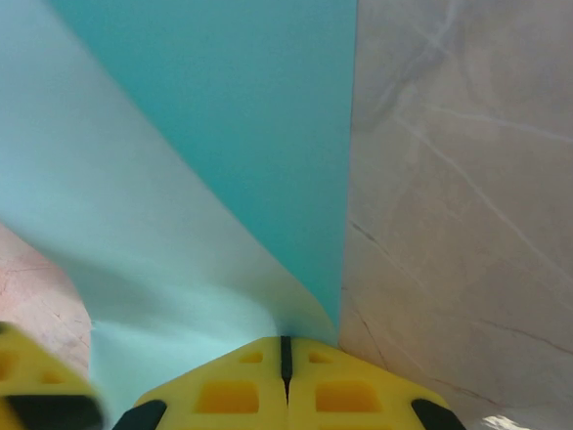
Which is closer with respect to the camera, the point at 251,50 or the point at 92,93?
the point at 251,50

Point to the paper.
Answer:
(218, 105)

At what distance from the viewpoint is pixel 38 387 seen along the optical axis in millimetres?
96

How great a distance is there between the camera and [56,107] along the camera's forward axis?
102mm

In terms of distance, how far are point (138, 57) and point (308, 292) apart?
0.062 metres

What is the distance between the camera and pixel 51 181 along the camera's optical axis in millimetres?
120

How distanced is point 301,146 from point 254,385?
0.044m

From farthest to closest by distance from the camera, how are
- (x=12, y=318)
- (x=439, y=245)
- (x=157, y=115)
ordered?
(x=12, y=318), (x=157, y=115), (x=439, y=245)

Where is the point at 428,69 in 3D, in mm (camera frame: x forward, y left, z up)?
(55, -20, 21)

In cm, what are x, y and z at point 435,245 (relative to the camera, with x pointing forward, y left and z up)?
(6.4, -2.5, -0.5)

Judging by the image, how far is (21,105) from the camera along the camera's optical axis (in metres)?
0.110

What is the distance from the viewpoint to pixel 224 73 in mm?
71

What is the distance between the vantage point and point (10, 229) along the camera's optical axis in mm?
155

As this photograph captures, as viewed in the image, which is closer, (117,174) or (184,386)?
(184,386)

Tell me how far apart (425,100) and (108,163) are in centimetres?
8.1

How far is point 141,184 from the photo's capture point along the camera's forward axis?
9.7cm

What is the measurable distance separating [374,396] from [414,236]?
2.9 cm

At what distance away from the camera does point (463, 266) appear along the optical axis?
0.063 m
